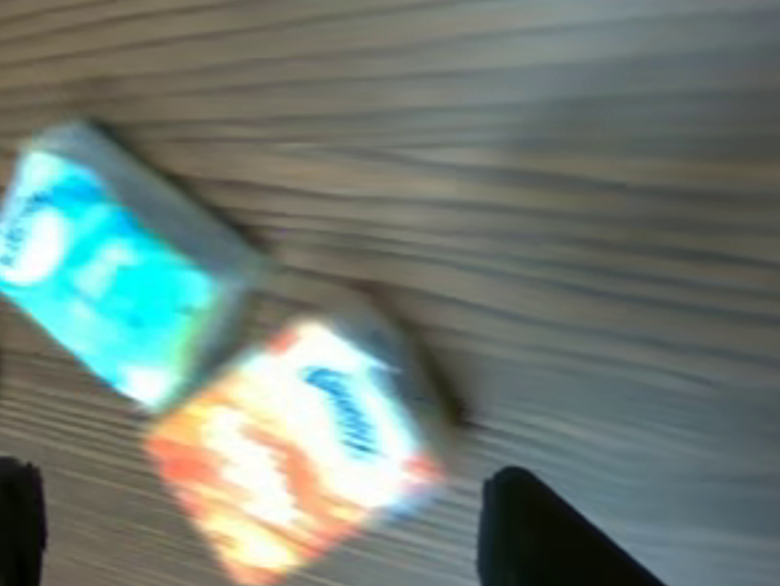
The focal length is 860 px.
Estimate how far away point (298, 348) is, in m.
0.212
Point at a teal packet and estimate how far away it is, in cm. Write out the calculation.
Position in the image: (112, 258)
Opposite edges: (11, 187), (219, 343)
Apparent size = √((219 - 11)² + (343 - 187)²) = 260 px
True size ≈ 7.5 cm
Depth = focal length × true size / apparent size = 860 × 7.5 / 260 = 24.8 cm
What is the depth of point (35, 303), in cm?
24.5
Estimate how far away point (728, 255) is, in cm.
19.0
